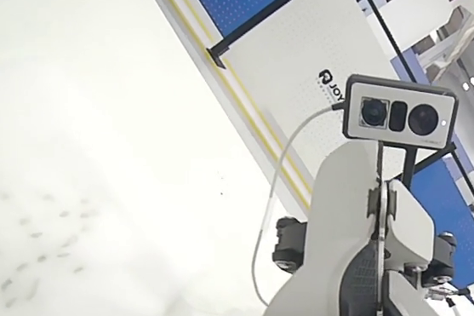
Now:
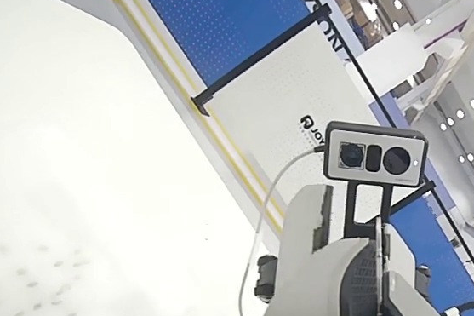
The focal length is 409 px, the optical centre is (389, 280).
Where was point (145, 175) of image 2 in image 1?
[157, 124]
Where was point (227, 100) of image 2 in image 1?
[244, 52]
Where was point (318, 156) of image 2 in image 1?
[336, 114]
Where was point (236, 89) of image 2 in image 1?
[252, 41]
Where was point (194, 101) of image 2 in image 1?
[210, 52]
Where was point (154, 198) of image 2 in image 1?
[167, 148]
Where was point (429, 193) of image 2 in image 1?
[449, 156]
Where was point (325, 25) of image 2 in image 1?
out of view
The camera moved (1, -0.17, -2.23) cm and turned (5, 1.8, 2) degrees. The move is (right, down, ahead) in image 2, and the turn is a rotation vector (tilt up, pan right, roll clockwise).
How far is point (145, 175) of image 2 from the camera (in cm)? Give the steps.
In image 1: (157, 124)
Lens distortion: too large to triangulate
Depth by eye ≈ 44.5 cm
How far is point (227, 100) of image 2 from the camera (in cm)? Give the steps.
In image 1: (244, 52)
Lens distortion: too large to triangulate
Depth by eye ≈ 282.4 cm
